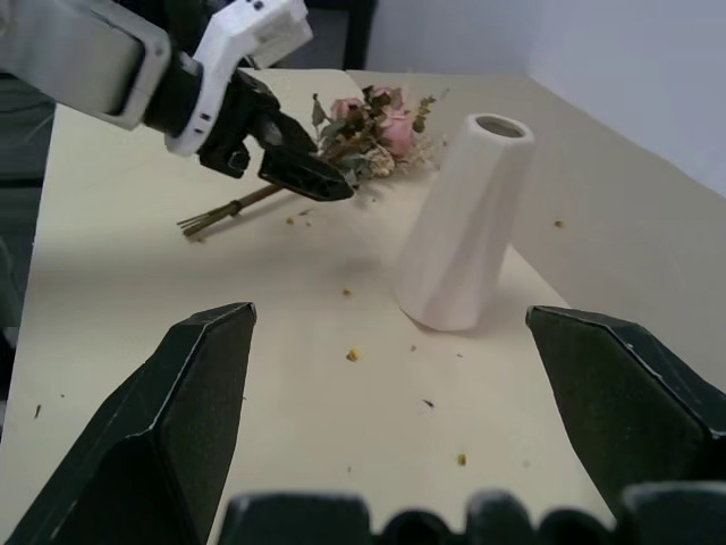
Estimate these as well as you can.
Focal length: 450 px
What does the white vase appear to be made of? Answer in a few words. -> Ceramic, by the look of it.
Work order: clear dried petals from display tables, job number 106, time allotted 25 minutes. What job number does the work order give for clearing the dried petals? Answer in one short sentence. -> The job number is 106.
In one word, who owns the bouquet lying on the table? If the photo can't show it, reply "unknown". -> Unknown
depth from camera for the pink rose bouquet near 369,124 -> Maybe 470 mm.
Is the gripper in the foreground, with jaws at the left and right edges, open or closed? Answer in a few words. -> It is open.
